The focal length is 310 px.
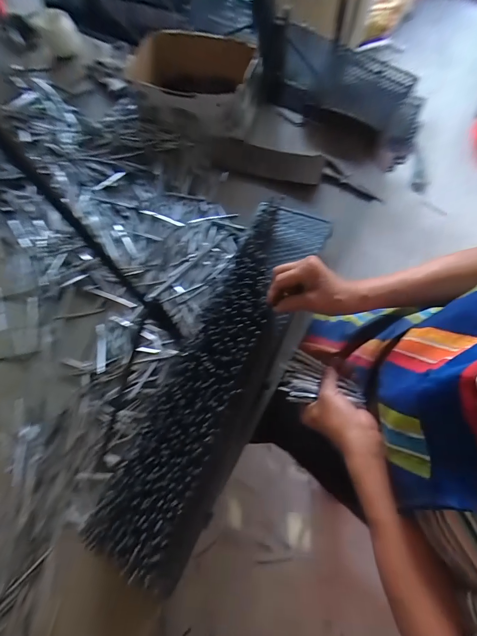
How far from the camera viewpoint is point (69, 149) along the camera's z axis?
77.4 cm

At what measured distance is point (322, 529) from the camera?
971mm

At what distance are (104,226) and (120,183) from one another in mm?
111

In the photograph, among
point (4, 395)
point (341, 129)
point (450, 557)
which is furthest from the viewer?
point (341, 129)

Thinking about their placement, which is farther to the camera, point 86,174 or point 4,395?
point 86,174

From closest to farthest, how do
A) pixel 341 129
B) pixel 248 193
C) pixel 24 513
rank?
pixel 24 513 → pixel 248 193 → pixel 341 129

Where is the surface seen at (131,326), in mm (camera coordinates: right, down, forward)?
(-204, 16, 600)

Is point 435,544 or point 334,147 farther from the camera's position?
point 334,147

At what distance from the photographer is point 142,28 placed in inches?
42.26

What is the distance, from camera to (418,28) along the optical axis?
4.704 feet

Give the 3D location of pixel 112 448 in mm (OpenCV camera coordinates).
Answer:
(-215, 222, 536)

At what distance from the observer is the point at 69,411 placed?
0.560m

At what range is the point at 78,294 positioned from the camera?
2.077 feet

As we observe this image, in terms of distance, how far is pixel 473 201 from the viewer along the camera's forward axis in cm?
132.1

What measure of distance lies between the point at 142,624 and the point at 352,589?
686 mm

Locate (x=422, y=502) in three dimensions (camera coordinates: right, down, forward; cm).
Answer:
(15.8, 15.9, 27.0)

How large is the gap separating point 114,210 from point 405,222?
45.32 inches

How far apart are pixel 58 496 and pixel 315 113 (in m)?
0.935

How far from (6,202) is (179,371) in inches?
25.03

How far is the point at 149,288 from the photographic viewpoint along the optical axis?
633 millimetres

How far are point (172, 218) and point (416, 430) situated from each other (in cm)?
60.6

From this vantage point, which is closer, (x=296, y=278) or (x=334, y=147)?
(x=296, y=278)

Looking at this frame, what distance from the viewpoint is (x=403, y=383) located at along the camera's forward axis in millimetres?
320
